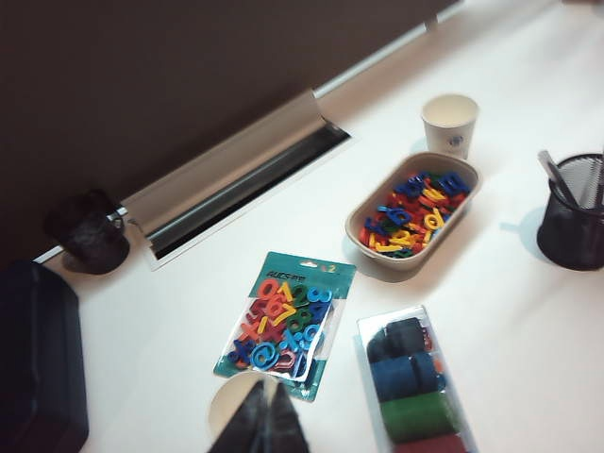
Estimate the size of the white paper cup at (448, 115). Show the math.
Physical size ≈ 8.4 cm
Edges: (440, 152), (454, 93)
Size in the image = sqrt((454 - 440)^2 + (152 - 93)^2) = 61 px
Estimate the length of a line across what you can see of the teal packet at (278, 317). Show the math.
Physical size ≈ 12.1 cm
Edges: (245, 307), (334, 335)
Size in the image = sqrt((334 - 245)^2 + (335 - 307)^2) = 93 px
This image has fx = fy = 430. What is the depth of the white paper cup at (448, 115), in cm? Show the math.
Distance = focal length * physical size / size in the image = 430 * 8.4 / 61 = 59.2 cm
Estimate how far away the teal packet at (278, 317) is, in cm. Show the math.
Distance = focal length * physical size / size in the image = 430 * 12.1 / 93 = 55.9 cm
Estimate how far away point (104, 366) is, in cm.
54.9
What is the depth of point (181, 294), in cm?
59.5
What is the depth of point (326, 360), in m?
0.49
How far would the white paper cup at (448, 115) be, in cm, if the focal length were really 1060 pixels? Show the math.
Distance = focal length * physical size / size in the image = 1060 * 8.4 / 61 = 146.0 cm
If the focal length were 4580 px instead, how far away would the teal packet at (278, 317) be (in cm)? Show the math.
Distance = focal length * physical size / size in the image = 4580 * 12.1 / 93 = 595.9 cm
